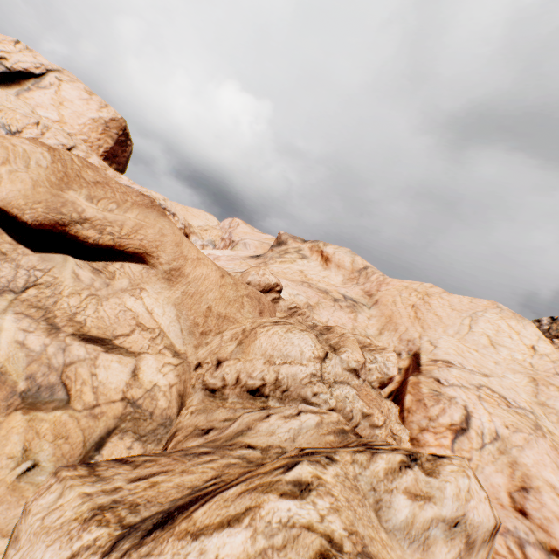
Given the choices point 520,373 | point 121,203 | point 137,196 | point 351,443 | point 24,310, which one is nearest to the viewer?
point 351,443

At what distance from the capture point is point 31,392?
728 centimetres

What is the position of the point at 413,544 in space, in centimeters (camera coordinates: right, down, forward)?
(173, 343, 361)

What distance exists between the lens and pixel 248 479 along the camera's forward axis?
382cm

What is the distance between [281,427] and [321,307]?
16252 millimetres

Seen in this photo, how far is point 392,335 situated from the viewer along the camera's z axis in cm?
2056

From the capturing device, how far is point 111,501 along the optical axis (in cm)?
443

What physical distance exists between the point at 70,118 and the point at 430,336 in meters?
80.4

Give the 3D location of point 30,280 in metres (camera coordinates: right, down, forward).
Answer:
(-8.56, 0.04, 9.59)

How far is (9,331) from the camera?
7.52 m

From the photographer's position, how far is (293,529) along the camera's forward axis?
291cm

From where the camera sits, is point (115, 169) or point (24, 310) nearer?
point (24, 310)

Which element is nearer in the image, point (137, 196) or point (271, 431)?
point (271, 431)

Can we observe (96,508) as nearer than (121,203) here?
Yes

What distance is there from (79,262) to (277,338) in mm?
8203

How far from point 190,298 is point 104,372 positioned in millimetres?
4667

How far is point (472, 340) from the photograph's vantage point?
18.4 m

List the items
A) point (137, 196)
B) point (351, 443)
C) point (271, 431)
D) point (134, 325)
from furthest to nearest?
1. point (137, 196)
2. point (134, 325)
3. point (271, 431)
4. point (351, 443)

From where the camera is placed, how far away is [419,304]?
2283 cm

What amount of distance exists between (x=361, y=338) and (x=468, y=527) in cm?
1150

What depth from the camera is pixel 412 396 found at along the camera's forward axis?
14.1m

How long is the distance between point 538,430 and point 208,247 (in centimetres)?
5289

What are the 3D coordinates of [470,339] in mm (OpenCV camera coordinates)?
(12611, 3953, 18469)
